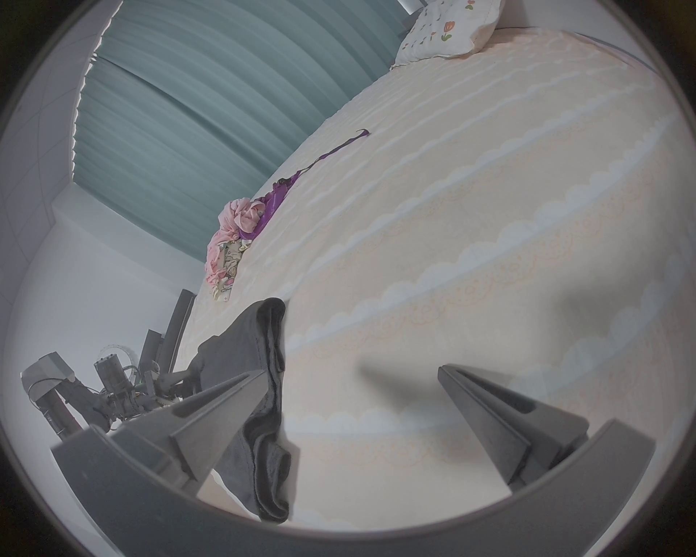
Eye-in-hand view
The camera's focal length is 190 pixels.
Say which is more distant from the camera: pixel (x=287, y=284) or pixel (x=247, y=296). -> pixel (x=247, y=296)
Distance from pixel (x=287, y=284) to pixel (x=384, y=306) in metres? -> 0.151
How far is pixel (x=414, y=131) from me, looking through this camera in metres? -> 0.208
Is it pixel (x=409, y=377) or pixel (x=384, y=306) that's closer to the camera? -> pixel (x=409, y=377)
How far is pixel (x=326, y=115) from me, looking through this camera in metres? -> 1.080
